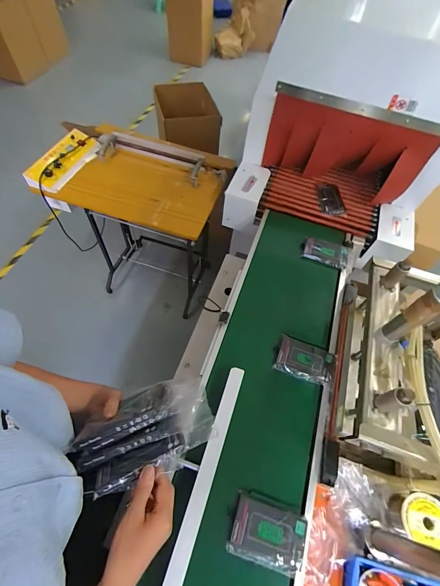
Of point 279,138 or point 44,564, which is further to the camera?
point 279,138

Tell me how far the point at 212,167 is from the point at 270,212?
1.091 ft

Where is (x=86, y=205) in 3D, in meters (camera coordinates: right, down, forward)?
(-0.470, -0.307, 1.010)

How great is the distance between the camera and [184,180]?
1.12 meters

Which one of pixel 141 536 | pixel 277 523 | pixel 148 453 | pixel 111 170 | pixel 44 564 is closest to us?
pixel 44 564

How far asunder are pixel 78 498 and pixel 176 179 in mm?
1032

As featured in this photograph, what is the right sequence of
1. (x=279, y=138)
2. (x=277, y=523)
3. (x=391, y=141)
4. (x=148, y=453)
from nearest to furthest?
1. (x=148, y=453)
2. (x=277, y=523)
3. (x=391, y=141)
4. (x=279, y=138)

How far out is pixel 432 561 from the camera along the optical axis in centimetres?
44.2

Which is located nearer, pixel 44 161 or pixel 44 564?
pixel 44 564

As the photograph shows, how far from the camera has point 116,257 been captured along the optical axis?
5.311 feet

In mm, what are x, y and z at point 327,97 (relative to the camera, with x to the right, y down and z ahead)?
(306, -555, 816)

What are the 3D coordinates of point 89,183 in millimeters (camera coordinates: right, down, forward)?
(-481, -404, 1059)

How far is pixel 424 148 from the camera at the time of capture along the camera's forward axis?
84.3cm

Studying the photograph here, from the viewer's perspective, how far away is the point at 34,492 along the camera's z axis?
11.34 inches

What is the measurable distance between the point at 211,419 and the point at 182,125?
1.72 meters

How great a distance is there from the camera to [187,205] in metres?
1.04

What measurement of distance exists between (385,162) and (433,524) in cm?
95.3

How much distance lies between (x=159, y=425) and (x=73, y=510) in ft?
0.46

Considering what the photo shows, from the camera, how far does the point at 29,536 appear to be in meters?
0.27

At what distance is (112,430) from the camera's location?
0.42 m

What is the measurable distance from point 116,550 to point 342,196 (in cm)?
111.0

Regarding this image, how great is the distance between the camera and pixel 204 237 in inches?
60.24

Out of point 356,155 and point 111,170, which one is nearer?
point 356,155
